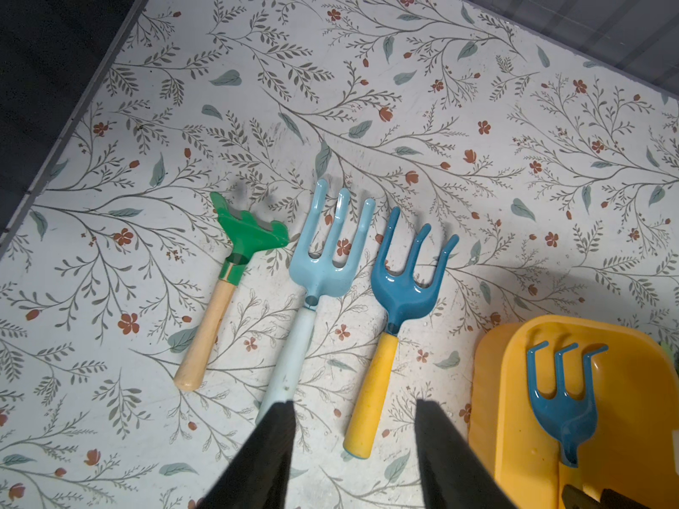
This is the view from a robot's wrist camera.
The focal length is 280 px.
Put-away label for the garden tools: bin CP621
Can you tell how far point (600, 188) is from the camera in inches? Approx. 12.7 inches
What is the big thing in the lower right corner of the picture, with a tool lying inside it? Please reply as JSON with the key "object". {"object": "yellow plastic bin"}
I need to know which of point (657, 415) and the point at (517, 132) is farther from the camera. The point at (517, 132)
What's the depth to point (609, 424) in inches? Approx. 10.9 inches
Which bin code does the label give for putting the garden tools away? Bin CP621
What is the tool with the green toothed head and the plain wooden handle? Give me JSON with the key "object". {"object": "small hand rake"}
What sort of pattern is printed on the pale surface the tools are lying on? It has a pattern of curling stems with grey-green leaves and small reddish-brown flowers.
